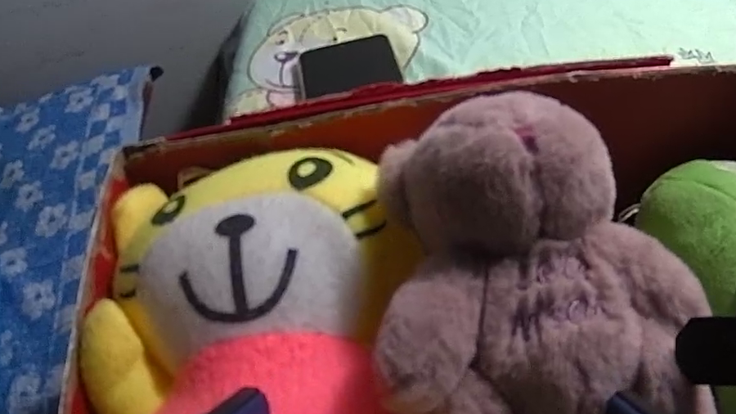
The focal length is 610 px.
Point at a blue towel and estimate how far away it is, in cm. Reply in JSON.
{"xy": [38, 198], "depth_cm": 42.0}
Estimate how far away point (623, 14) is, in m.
0.496
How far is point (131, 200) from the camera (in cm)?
21.0
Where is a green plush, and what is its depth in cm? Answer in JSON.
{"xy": [733, 247], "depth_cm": 20.6}
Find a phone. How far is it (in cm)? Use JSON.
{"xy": [348, 65], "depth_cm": 44.3}
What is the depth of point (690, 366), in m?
0.149
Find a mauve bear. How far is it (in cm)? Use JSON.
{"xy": [528, 280], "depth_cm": 15.9}
